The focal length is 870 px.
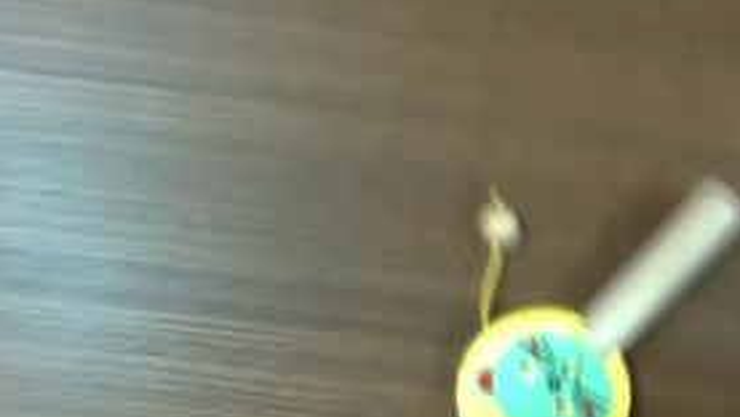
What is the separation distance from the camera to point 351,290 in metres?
0.268

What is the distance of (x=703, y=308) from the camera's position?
260mm

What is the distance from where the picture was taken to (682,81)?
27.0 cm

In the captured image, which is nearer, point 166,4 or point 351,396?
point 351,396

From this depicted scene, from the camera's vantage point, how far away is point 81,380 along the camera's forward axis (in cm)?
26.9

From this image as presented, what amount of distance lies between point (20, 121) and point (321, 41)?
0.099 metres

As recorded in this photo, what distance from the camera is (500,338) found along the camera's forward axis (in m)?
0.252

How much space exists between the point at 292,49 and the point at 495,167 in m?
0.073

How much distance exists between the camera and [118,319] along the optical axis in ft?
0.890

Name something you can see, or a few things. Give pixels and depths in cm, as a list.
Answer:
- drum toy (543, 391): 24.9 cm

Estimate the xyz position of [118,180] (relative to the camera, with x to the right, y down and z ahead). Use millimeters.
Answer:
(-78, -8, 277)

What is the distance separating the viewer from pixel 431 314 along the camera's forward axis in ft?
0.870

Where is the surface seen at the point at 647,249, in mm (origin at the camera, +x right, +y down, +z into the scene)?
(85, 13, 263)

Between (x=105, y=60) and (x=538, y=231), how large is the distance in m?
0.146

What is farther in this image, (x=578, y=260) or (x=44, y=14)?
(x=44, y=14)

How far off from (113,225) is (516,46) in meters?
0.138

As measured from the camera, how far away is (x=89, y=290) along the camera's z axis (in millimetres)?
273
